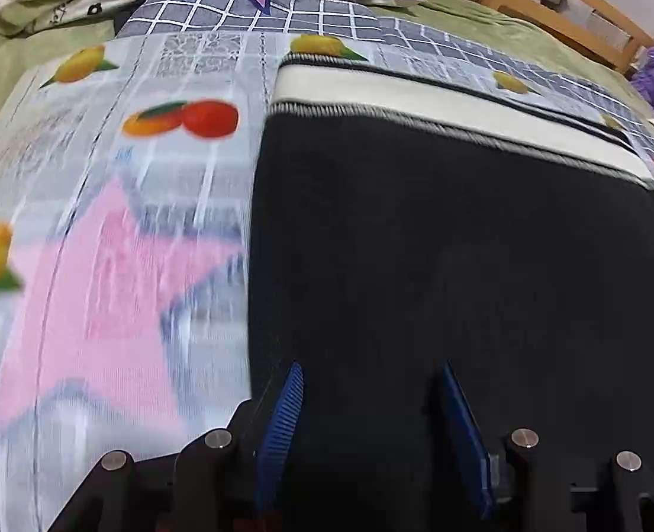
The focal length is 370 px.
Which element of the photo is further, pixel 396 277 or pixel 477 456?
pixel 396 277

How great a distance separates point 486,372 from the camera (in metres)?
0.123

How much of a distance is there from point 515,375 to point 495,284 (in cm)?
4.0

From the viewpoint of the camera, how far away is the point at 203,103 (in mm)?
241

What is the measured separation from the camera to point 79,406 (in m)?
0.111

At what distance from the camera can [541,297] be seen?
5.60 inches

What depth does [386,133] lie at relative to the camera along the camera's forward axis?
176mm

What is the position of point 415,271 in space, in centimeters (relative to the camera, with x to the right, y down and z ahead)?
(3.5, 0.2, 14.2)

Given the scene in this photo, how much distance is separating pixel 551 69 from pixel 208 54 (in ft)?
2.057

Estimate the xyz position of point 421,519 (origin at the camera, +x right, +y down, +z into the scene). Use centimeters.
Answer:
(2.8, 8.1, 9.3)

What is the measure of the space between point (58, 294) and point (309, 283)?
0.121 metres

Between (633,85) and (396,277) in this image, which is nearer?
(396,277)

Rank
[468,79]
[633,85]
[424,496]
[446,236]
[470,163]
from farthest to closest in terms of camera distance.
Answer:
[633,85] → [468,79] → [470,163] → [446,236] → [424,496]

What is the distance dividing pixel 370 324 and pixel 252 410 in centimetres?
5.7

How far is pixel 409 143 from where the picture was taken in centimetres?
17.5

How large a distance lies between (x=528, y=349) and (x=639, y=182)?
203 millimetres

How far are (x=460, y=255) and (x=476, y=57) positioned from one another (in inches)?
17.32

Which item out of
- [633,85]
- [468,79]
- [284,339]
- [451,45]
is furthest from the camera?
[633,85]

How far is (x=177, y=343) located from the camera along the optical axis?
0.447ft

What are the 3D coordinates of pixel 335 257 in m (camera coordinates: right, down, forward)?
(0.003, -0.003, 0.142)

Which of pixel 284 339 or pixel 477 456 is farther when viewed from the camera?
pixel 284 339

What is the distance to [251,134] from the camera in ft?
0.742

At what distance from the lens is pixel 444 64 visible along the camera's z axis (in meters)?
0.348
